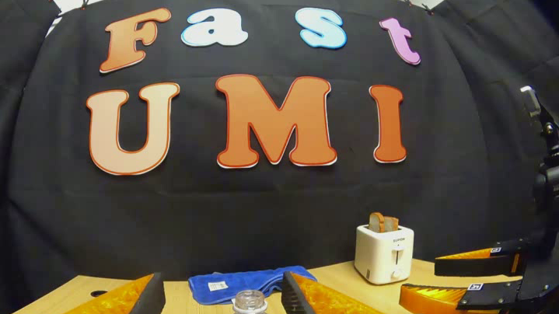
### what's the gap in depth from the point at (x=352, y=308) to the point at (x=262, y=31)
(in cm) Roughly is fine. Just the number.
69

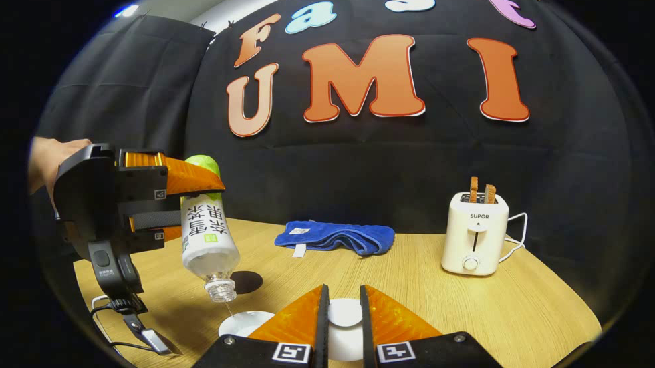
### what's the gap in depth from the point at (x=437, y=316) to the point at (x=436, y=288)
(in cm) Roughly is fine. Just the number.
7

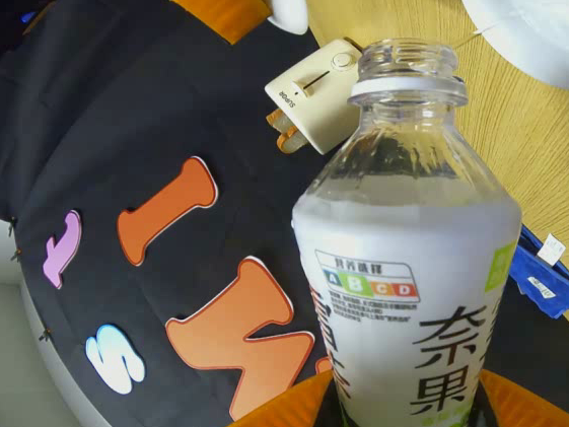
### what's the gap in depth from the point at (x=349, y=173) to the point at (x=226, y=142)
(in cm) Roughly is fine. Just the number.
51

